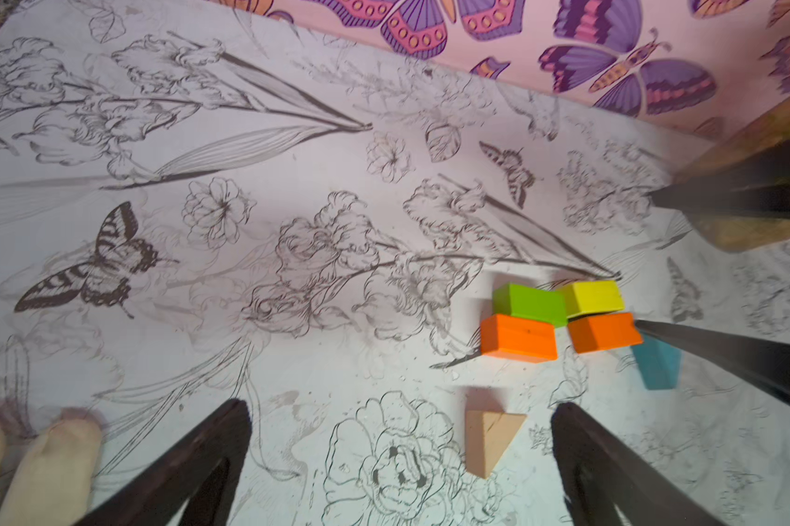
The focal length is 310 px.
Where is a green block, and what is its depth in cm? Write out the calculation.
Position in the image: (521, 302)
Endpoints: (492, 295), (565, 311)
Size in the image = sqrt((565 - 492)^2 + (311 - 295)^2) = 75 px
Physical size: about 7.0 cm
Distance from the camera = focal length * physical size / size in the image = 310 * 7.0 / 75 = 28.9 cm
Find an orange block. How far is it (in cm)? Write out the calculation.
Position in the image: (515, 338)
Endpoints: (480, 332), (556, 344)
Size in the image = sqrt((556 - 480)^2 + (344 - 332)^2) = 77 px
Physical size: about 6.8 cm
Distance from the camera = focal length * physical size / size in the image = 310 * 6.8 / 77 = 27.4 cm
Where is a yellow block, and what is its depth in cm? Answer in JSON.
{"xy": [592, 298], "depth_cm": 31.9}
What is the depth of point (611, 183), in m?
0.452
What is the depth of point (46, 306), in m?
0.209
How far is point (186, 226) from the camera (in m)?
0.256
